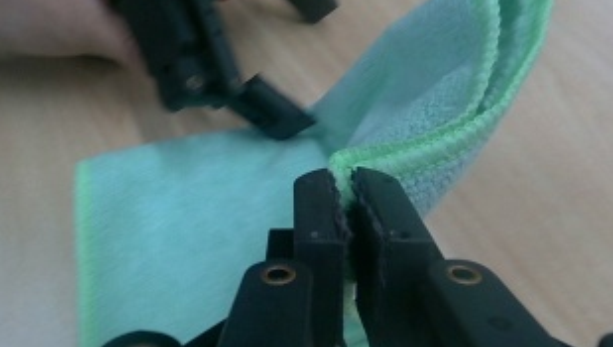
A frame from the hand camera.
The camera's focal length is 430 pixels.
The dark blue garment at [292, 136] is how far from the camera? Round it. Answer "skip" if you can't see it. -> skip
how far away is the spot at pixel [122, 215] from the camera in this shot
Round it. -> 20 cm.
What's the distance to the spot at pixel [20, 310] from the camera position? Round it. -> 18 cm.
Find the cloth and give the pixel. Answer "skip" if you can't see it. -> [183, 231]
